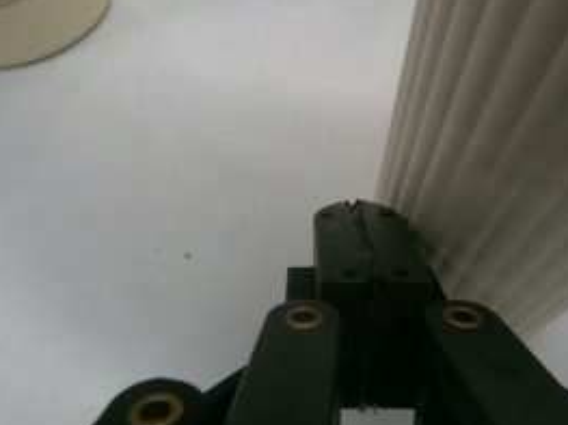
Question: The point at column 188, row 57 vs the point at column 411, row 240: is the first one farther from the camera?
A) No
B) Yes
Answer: B

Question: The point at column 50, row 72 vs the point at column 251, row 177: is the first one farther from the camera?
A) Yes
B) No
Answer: A

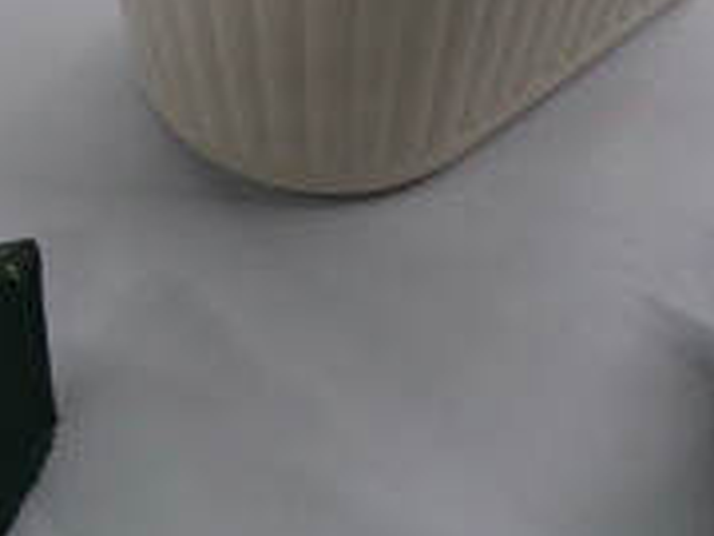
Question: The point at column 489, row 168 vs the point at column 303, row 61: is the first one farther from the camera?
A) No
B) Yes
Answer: B

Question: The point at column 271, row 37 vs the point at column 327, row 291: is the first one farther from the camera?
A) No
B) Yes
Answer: A

